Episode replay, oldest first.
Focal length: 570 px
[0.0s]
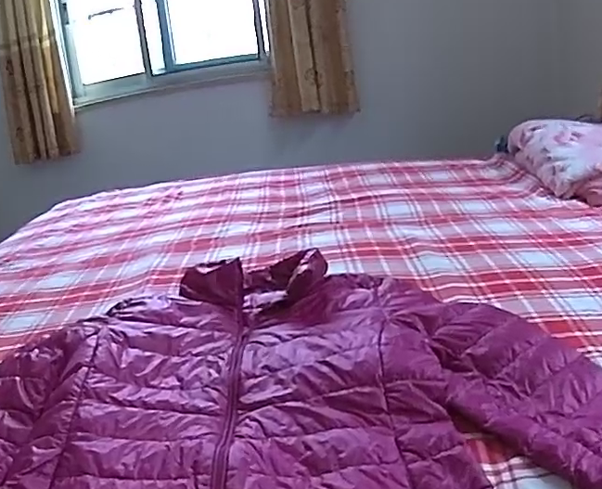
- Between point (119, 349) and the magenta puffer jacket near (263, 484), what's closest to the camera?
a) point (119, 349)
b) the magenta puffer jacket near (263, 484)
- b) the magenta puffer jacket near (263, 484)
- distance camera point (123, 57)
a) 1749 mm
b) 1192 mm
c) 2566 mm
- c) 2566 mm
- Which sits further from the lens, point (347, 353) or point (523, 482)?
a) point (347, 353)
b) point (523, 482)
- a) point (347, 353)
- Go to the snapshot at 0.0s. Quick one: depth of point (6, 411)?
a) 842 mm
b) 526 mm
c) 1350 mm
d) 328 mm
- b) 526 mm
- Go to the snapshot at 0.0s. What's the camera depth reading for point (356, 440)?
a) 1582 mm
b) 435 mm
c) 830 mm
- b) 435 mm
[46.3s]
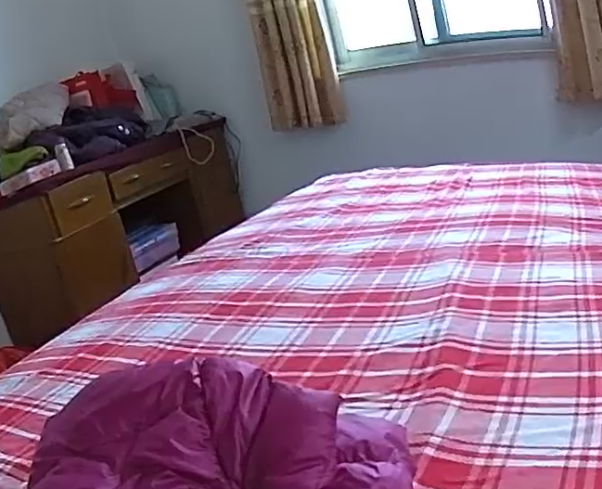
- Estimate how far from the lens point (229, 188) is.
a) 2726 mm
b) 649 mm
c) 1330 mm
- a) 2726 mm
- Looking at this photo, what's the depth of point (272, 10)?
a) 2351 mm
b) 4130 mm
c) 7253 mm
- a) 2351 mm
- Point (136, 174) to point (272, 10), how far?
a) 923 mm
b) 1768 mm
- a) 923 mm
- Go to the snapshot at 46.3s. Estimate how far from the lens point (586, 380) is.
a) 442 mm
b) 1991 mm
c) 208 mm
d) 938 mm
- a) 442 mm
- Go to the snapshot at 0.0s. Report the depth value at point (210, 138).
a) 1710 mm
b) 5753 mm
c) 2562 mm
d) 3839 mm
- c) 2562 mm
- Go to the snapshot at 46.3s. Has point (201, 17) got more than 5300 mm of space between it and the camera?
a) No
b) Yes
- a) No
